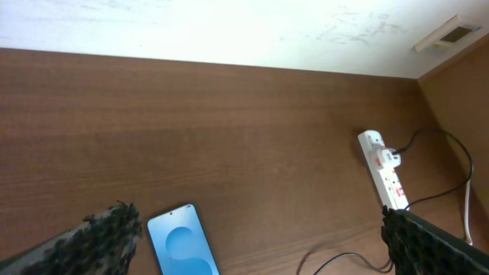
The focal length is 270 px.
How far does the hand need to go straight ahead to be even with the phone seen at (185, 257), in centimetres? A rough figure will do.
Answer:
20 cm
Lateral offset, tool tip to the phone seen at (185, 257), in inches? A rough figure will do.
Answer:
5 in to the left
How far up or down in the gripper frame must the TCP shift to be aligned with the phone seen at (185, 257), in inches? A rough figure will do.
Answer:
11 in down
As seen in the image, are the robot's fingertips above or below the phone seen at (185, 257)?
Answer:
above
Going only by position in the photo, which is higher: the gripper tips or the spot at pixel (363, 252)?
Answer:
the gripper tips
